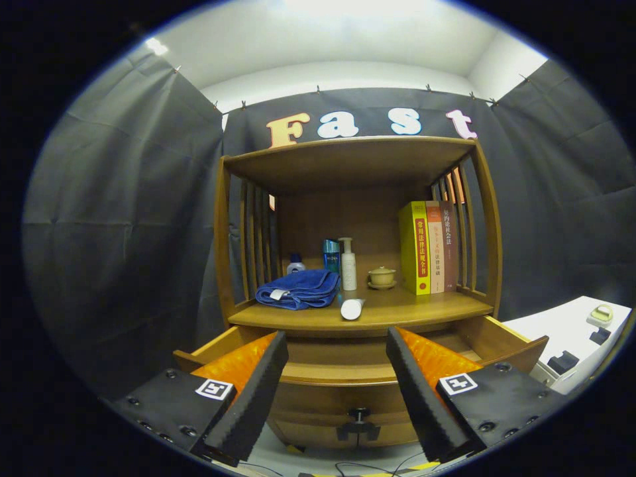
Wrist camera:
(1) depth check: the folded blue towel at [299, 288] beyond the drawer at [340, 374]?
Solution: Yes.
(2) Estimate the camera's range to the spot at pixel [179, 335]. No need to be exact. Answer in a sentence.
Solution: Its depth is about 0.75 meters.
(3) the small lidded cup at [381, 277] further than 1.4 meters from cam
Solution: No.
